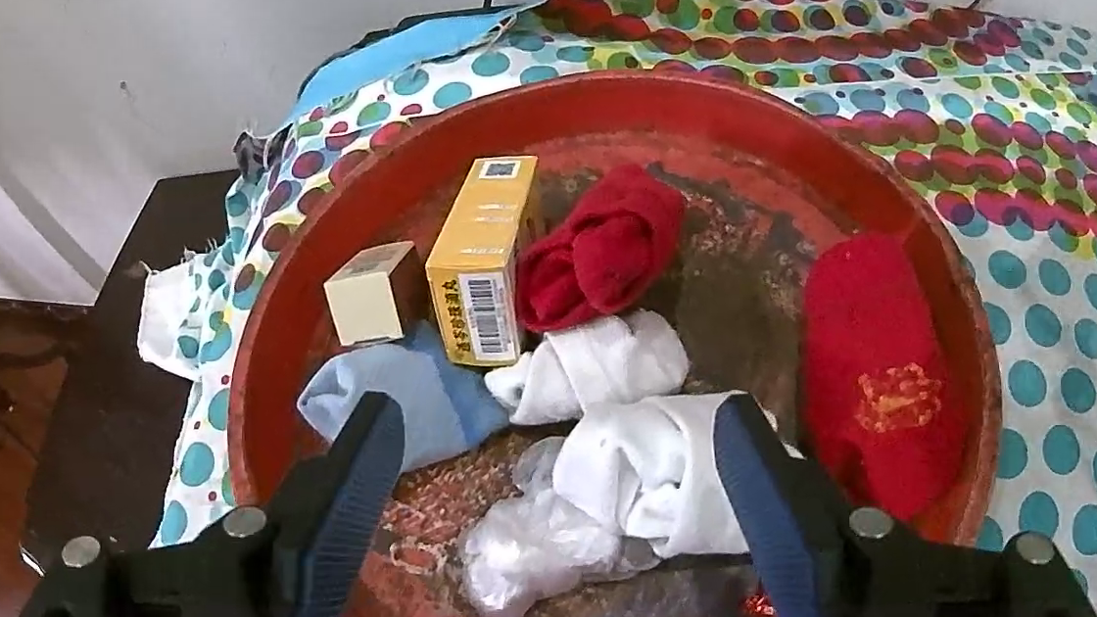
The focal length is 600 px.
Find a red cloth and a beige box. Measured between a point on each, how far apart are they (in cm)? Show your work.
Red cloth: at (613, 246), depth ≈ 19.8 cm
Beige box: at (373, 299), depth ≈ 23.5 cm
Difference across the image ≈ 9.5 cm
Depth difference = 23.5 - 19.8 = 3.7 cm
Distance = √(difference across the image² + depth difference²) = √(9.5² + 3.7²) = 10.2 cm
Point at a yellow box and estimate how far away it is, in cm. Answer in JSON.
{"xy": [471, 259], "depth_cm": 21.6}
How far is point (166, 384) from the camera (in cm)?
45.4
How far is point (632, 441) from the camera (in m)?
0.179
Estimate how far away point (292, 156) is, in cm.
36.8
